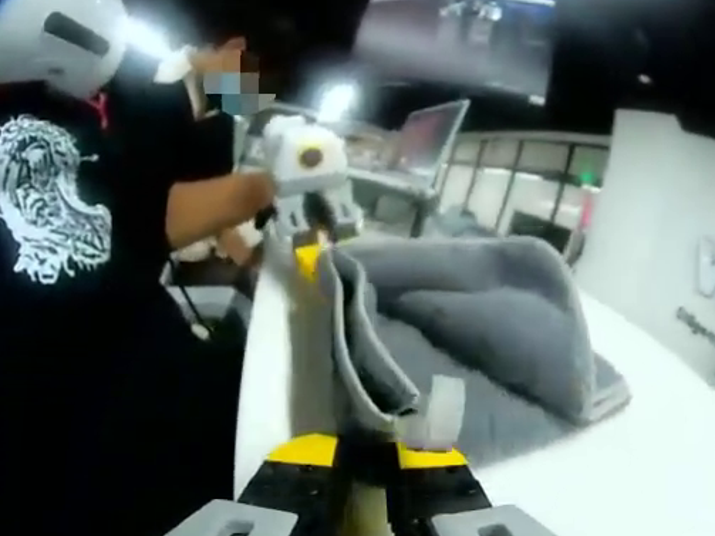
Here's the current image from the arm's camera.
Estimate the camera's range to the point at (486, 145).
A: 6.81 m
B: 2.99 m
C: 4.52 m
C: 4.52 m
Identify whichever of the point at (285, 147) and the point at (263, 376) lies farther from the camera.
A: the point at (285, 147)
B: the point at (263, 376)
A: the point at (285, 147)
Is the point at (590, 206) more remote from the camera than the point at (511, 188)?
A: No
B: Yes
A: No
